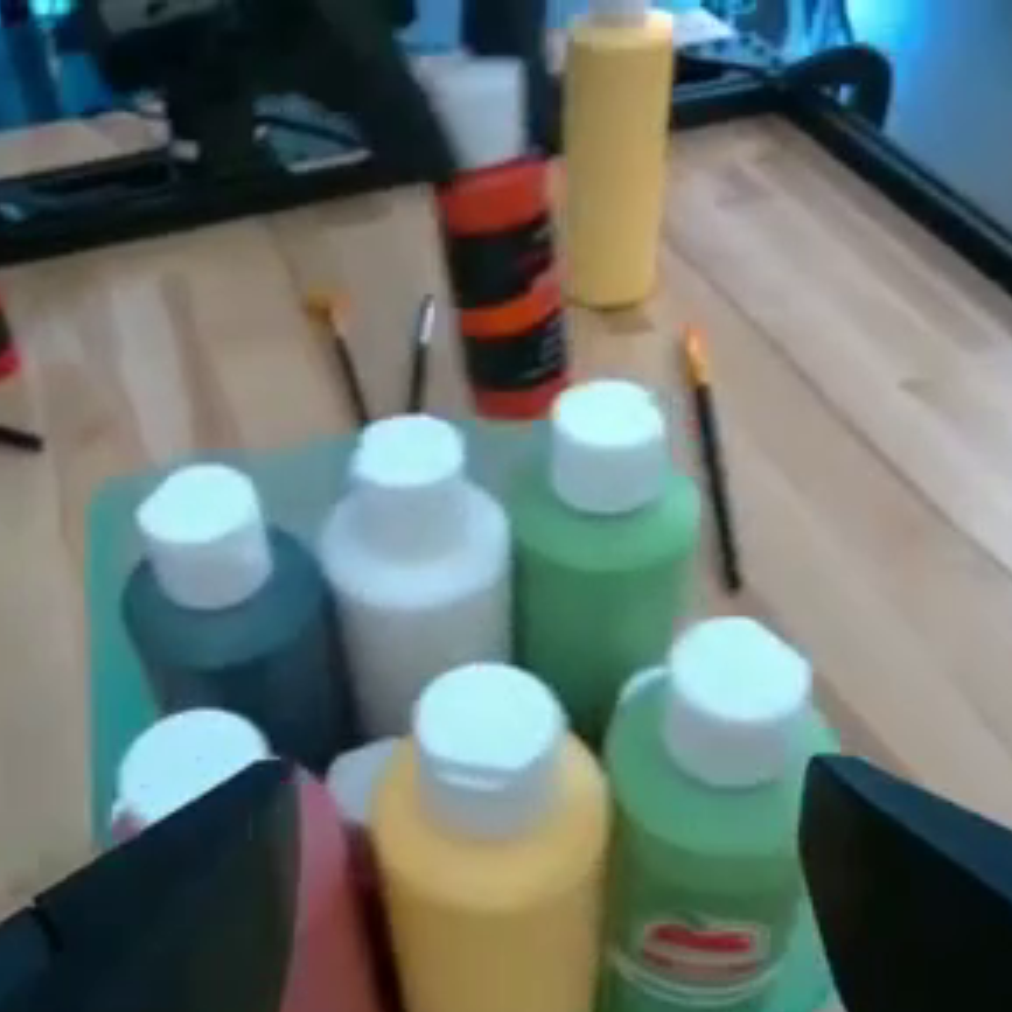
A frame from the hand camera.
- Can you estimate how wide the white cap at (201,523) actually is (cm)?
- I'd say 2.8 cm.
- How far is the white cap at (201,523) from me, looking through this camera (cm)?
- I'd say 25.5 cm.
